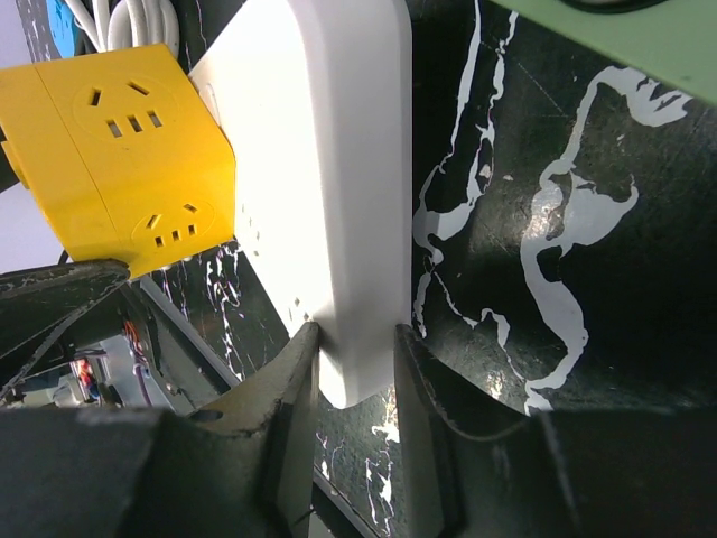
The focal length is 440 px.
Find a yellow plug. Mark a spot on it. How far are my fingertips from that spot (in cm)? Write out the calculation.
Where the fingertips would meet: at (357, 331), depth ≈ 14.9 cm
Yellow plug: at (123, 157), depth ≈ 13.3 cm
Ahead = object depth - fingertip depth = 13.3 - 14.9 = -1.6 cm
Right of the fingertips ≈ -7.2 cm
Down from the fingertips ≈ -5.5 cm
Distance = √(ahead² + right² + down²) = √((-1.6)² + (-7.2)² + (-5.5)²) = 9.2 cm
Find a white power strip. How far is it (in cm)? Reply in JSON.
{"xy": [303, 81], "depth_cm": 9.3}
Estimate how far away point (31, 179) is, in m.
0.122
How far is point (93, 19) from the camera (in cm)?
24.0
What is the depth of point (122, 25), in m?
0.223
